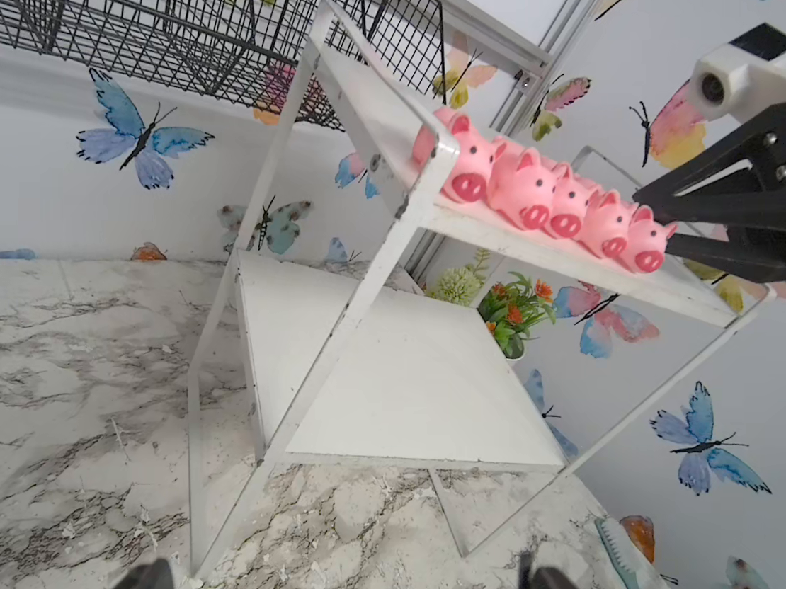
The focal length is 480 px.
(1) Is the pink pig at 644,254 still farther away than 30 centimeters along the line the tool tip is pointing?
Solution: No
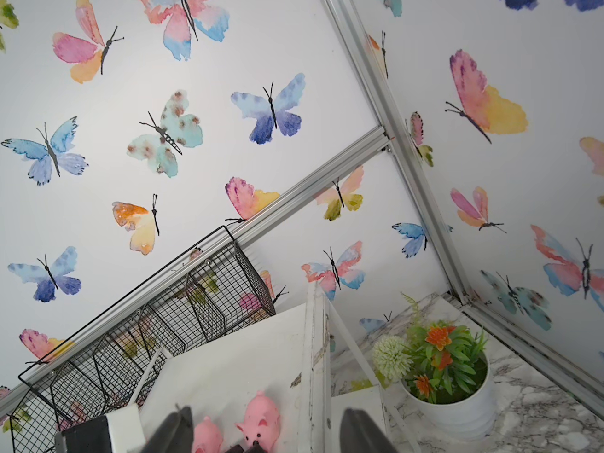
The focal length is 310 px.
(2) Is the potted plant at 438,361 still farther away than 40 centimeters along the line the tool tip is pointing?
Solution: No
